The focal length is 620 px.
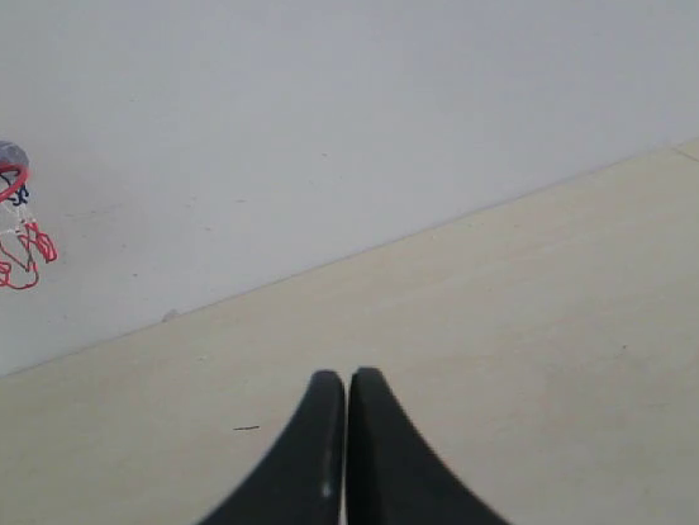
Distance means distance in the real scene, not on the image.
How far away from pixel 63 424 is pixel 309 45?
43.6 cm

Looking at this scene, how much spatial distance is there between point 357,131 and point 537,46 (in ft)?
0.644

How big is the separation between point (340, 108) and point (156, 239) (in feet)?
0.812

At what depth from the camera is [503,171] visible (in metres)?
0.685

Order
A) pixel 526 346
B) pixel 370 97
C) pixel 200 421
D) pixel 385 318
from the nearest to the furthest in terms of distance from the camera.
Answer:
pixel 526 346 < pixel 200 421 < pixel 385 318 < pixel 370 97

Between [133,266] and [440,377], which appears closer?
[440,377]

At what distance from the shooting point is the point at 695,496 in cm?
32.8

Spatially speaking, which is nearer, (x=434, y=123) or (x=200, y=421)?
(x=200, y=421)

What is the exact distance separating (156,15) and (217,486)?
414 millimetres

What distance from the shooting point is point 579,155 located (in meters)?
0.685

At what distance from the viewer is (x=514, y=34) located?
61.1 centimetres

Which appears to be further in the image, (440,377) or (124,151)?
(124,151)

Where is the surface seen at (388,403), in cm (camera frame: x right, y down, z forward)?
(0.6, 2.3, 10.2)

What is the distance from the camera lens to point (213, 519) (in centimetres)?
7.0

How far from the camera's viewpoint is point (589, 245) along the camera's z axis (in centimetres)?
57.2

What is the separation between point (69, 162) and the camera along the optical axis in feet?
2.089

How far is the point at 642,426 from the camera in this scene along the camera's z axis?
1.239 ft

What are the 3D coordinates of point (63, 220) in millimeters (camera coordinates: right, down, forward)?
(-303, -45, 666)

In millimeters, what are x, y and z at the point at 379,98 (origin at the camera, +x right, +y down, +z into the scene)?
(30, -167, 630)

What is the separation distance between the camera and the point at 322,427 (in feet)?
0.303

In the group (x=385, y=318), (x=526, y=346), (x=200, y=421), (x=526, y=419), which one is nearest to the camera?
(x=526, y=419)

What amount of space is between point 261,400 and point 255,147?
0.858 ft

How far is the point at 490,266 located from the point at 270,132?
25.9cm
